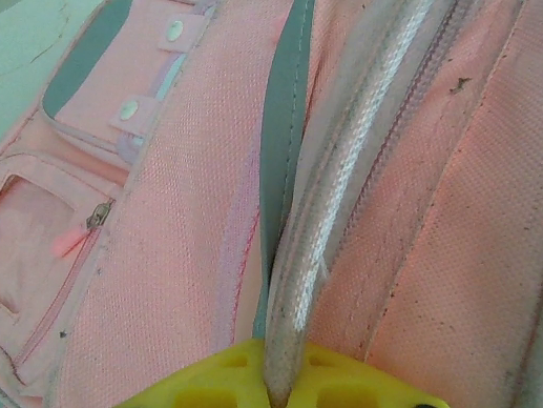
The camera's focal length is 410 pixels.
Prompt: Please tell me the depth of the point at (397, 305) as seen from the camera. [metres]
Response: 0.097m.

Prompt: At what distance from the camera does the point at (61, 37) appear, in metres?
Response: 0.385m.

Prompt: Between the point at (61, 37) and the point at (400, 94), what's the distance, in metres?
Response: 0.392m.

